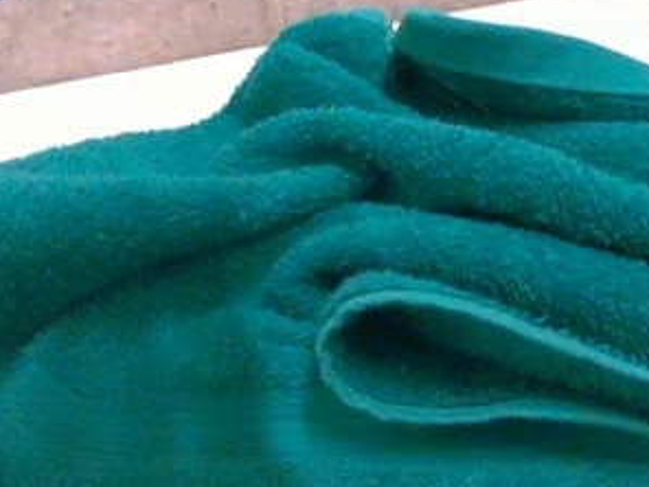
Prompt: So which is further, the spot at <461, 97> or the spot at <226, 20>?
Response: the spot at <226, 20>

Prompt: So which is further, the spot at <290, 51> or the spot at <42, 23>?
Response: the spot at <42, 23>

Prompt: So which is further, the spot at <9, 73> or the spot at <290, 40>?
Response: the spot at <9, 73>

Prompt: Is the spot at <16, 102> out past 20in from the camera? True or false?
Response: true

